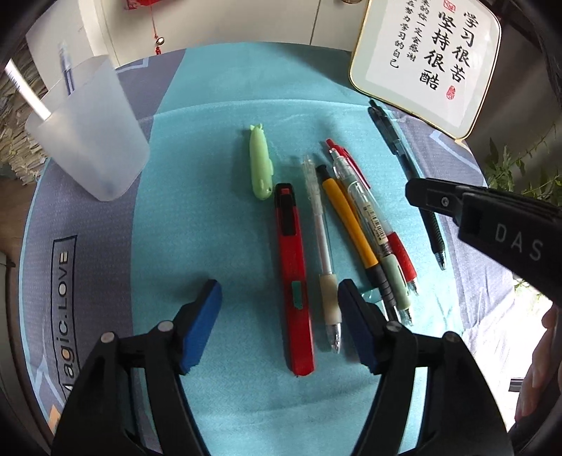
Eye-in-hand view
<question>distance from camera to the red pen located at column 403, row 253?</question>
<answer>Roughly 0.134 meters</answer>
<question>what is distance of the yellow pen located at column 351, row 220 to the camera</question>
<answer>Roughly 0.141 meters</answer>
<question>I need the depth offset of the teal cloth located at column 218, row 116 relative to the red utility knife located at column 293, row 266, please.</question>
<answer>Roughly 0.043 meters</answer>
<question>camera to the point at column 141, row 198 distance pls</question>
<answer>Roughly 0.136 meters</answer>
<question>The point at column 398, row 129 or the point at column 306, row 176: which one is nearer the camera?</question>
<answer>The point at column 306, row 176</answer>
